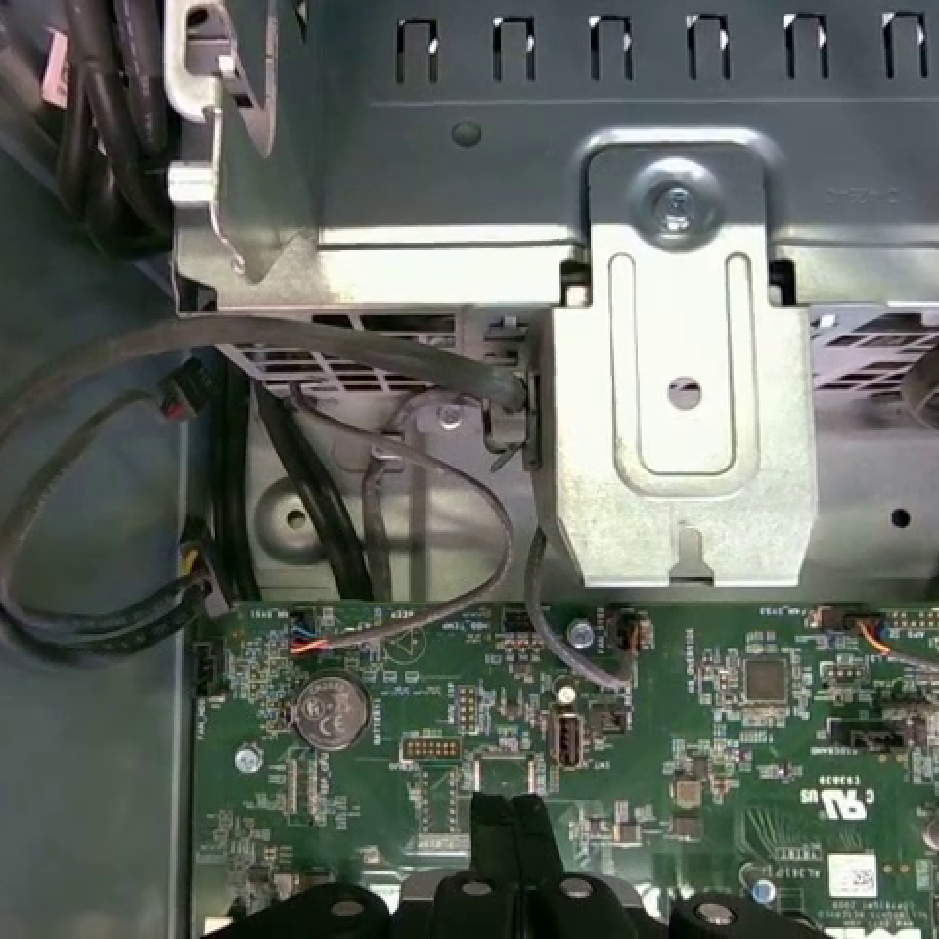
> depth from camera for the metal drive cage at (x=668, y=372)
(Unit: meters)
0.143 meters
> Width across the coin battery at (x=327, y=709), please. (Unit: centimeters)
2.1 centimeters
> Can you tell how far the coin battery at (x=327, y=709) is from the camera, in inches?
8.4 inches
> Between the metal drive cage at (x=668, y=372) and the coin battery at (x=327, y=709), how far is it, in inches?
5.2 inches
